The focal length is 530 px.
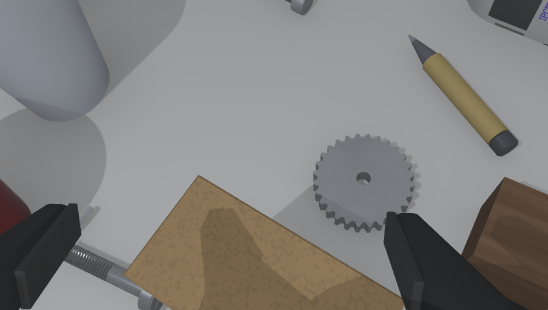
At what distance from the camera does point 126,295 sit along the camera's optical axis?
0.268 meters

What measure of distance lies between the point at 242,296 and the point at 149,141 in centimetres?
16.0

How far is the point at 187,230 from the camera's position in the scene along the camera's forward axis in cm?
17.9

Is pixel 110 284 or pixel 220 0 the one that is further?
pixel 220 0

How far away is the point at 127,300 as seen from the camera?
267 millimetres

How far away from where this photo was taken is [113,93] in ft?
1.057

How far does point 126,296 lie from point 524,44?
0.266 metres

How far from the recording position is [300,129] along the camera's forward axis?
30.0cm

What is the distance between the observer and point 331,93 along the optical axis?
30.8cm

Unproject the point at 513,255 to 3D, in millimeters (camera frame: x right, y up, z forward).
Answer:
(100, -42, 220)

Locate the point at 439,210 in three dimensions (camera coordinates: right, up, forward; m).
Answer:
(0.086, -0.029, 0.272)

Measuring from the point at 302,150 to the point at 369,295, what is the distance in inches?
5.46

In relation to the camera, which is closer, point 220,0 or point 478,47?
point 478,47

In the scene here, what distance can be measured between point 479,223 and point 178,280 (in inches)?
5.87

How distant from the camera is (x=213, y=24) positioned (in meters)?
0.338

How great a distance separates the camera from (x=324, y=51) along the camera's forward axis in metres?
0.322

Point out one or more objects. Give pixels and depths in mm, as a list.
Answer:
- cup (50, 59): 263 mm
- marker (465, 99): 285 mm
- cube (513, 243): 222 mm
- bolt (110, 275): 258 mm
- gear (355, 196): 269 mm

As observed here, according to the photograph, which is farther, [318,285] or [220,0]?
[220,0]
